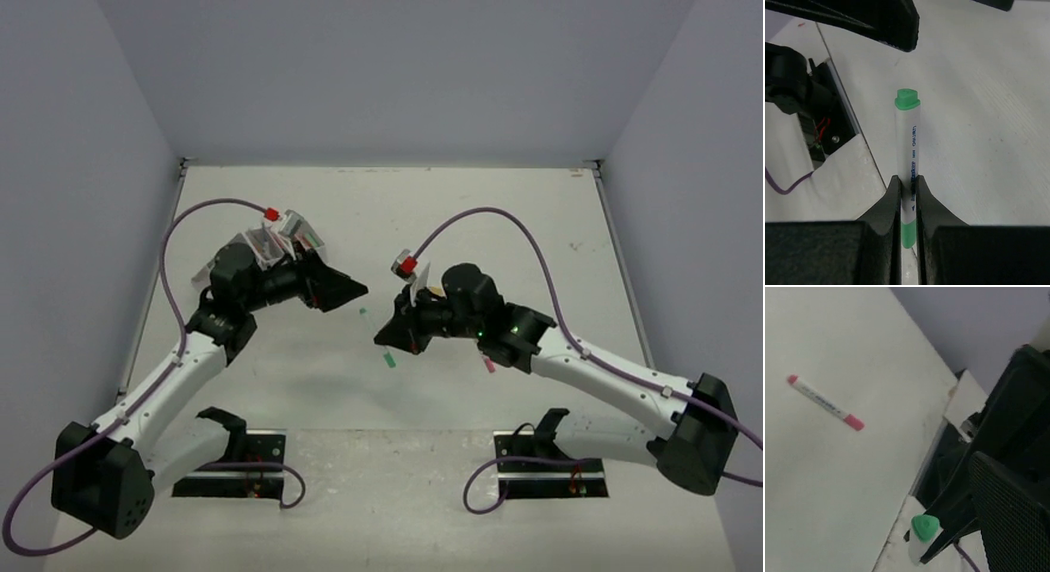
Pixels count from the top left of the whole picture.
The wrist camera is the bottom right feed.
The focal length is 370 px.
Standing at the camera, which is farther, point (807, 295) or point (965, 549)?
point (965, 549)

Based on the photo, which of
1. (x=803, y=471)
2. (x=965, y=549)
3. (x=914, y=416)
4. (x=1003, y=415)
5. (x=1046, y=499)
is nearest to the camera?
(x=1046, y=499)

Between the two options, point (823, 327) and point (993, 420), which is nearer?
point (993, 420)

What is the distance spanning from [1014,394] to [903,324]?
1.847 ft

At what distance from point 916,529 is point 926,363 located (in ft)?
1.806

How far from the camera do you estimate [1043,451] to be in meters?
0.195

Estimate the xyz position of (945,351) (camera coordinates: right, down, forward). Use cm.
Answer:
(8.3, -17.3, 82.3)

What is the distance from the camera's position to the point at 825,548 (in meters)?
0.407

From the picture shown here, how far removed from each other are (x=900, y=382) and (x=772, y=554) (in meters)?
0.368

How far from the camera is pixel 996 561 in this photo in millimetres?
121

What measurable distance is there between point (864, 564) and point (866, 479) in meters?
0.106

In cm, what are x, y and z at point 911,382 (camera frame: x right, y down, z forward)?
(0.6, -8.5, 66.2)

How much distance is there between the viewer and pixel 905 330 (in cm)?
71.8

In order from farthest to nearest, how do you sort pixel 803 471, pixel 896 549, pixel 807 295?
pixel 807 295 > pixel 896 549 > pixel 803 471

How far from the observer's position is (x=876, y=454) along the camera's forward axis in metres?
0.524

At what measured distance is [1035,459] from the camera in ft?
0.654

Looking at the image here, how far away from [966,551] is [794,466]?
320 mm

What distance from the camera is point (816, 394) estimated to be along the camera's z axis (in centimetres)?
46.9

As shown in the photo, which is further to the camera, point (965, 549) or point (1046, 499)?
point (965, 549)

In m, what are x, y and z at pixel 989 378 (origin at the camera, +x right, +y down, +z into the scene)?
(0.181, -0.114, 0.831)

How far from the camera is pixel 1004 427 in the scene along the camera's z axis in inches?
8.04

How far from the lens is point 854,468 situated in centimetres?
48.2

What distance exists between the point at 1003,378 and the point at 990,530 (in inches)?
4.07
